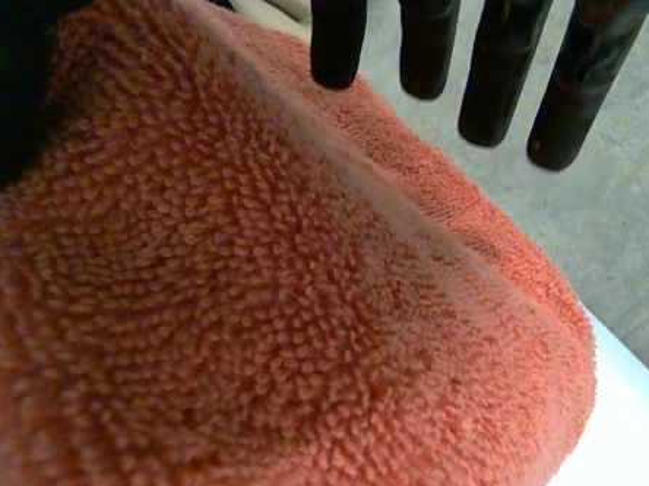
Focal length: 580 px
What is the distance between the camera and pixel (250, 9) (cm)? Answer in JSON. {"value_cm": 37.9}
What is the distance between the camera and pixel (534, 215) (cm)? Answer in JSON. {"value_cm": 65.7}
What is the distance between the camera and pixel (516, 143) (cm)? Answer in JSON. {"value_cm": 68.3}
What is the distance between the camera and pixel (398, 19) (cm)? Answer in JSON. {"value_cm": 81.4}
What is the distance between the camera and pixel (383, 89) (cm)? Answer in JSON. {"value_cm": 81.2}
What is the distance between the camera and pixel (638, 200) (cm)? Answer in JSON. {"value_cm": 59.3}
